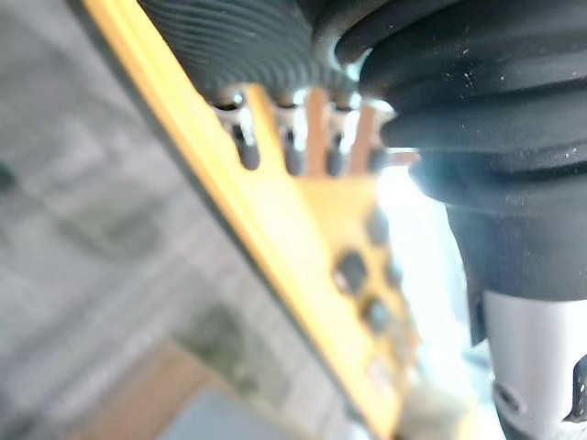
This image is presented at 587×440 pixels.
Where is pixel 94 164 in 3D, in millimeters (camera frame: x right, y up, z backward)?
(-362, 112, -486)

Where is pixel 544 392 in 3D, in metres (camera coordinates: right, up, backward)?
(0.085, -0.057, -0.095)

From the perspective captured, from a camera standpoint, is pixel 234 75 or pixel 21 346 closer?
pixel 234 75

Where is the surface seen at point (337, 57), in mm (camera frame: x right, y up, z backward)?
(10, 46, -74)

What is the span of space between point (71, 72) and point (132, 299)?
412mm

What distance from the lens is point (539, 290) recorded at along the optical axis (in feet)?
0.230

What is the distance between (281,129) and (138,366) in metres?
0.630

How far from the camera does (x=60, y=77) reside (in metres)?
0.439

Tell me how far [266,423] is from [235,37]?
480 millimetres

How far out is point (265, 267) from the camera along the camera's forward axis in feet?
1.939

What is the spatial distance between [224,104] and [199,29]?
0.037 m

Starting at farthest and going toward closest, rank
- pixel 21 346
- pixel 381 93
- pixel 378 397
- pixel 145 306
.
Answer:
pixel 378 397
pixel 145 306
pixel 21 346
pixel 381 93

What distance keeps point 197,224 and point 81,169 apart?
235 mm

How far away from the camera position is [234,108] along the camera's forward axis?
0.405 feet

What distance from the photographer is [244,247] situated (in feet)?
2.451

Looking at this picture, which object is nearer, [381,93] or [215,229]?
[381,93]

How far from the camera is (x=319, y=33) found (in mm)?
69

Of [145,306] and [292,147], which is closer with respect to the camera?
[292,147]

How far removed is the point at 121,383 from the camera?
555 millimetres

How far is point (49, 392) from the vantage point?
474 mm

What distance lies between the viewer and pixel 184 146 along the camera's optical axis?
1.536 feet

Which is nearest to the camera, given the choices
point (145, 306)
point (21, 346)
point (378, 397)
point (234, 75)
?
point (234, 75)

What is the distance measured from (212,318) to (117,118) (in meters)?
0.485
